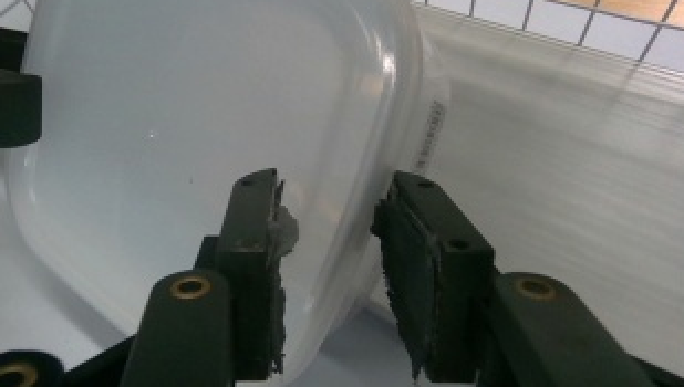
The spot at (109, 78) lies at a distance from the container at (189, 60) of about 3.5 centimetres.
Of the container at (189, 60) and the spot at (47, 346), the shallower in depth is the container at (189, 60).
Comparing the spot at (558, 147) and the spot at (109, 78), the smaller distance from the camera belongs to the spot at (109, 78).
Along the optical axis, the spot at (647, 239) is offset behind the spot at (224, 71) by 6.4 centimetres.
Comparing the spot at (14, 166) and the spot at (592, 166), the more distant object is the spot at (592, 166).
The real-world distance between the spot at (592, 166) and the spot at (224, 71) is approximately 15.1 centimetres.
Going straight from the spot at (14, 166) to the spot at (558, 147) covers 21.0 centimetres.
